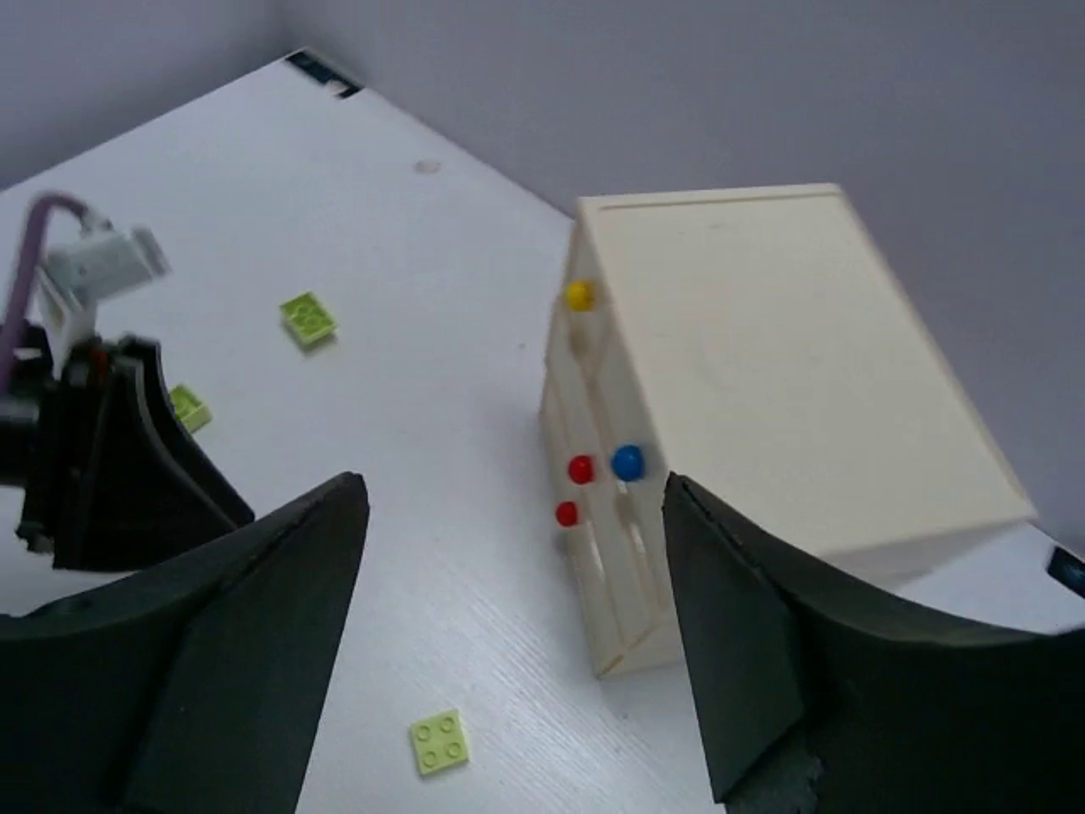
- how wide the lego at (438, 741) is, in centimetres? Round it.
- I'd say 3 centimetres.
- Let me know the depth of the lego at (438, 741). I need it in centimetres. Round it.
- Around 43 centimetres.
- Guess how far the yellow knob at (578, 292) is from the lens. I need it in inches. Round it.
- Approximately 16 inches.
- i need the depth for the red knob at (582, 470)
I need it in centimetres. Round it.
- I'd say 42 centimetres.
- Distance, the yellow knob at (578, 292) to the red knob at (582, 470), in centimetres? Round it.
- I'd say 11 centimetres.
